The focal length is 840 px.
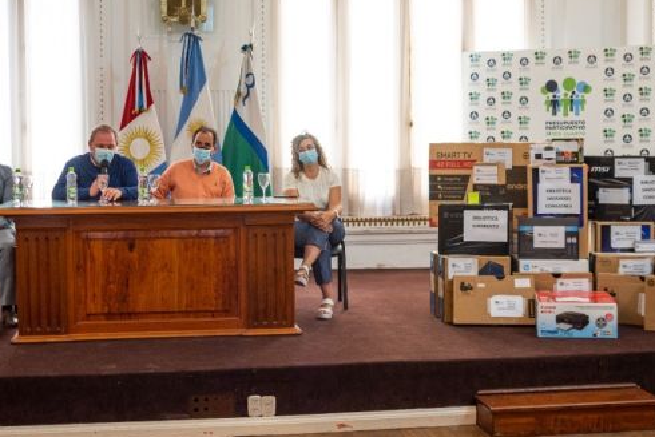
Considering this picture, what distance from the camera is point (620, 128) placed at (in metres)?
6.91

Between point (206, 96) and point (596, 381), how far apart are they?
405cm

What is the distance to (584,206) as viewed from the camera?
16.2 ft

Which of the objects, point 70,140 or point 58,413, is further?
point 70,140

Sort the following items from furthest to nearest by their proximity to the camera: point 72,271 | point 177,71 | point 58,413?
point 177,71 → point 72,271 → point 58,413

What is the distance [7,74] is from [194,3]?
1.75 meters

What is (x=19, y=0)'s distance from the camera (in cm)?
712

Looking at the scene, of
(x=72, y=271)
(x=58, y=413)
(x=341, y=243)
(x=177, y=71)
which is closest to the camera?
(x=58, y=413)

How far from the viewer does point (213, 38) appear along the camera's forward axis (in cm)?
723

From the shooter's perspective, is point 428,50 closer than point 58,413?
No

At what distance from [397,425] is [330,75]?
4292 millimetres

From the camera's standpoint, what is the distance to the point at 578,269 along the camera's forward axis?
4.79 m

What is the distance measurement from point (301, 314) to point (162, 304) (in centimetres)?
103

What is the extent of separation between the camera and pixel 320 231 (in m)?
5.35

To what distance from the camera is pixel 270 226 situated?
4.57 metres

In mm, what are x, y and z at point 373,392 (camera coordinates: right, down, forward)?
(214, 808, 3953)

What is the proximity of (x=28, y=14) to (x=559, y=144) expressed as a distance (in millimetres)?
4662

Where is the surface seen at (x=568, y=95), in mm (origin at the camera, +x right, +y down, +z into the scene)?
(1968, -1005, 6887)

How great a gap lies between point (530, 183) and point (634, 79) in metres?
2.47

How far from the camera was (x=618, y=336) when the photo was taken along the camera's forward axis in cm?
454

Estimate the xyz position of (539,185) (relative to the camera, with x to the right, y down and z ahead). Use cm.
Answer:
(124, -20, 497)

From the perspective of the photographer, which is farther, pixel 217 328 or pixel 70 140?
pixel 70 140

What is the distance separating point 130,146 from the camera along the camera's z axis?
683cm
